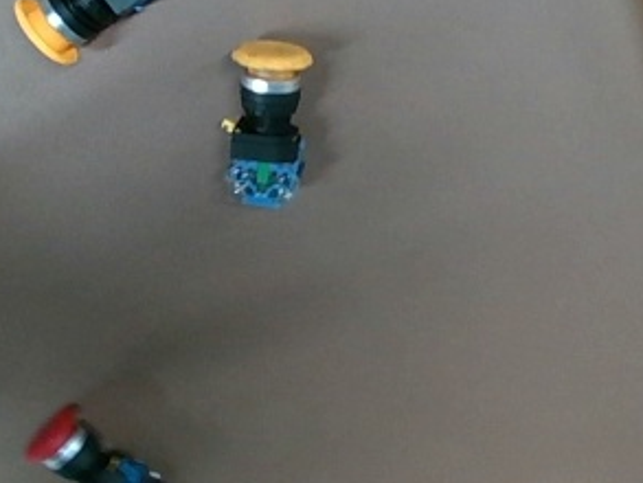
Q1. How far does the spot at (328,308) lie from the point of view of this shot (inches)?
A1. around 18.8 inches

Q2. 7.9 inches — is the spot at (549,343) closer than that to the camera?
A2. no

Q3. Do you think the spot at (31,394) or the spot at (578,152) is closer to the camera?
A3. the spot at (578,152)

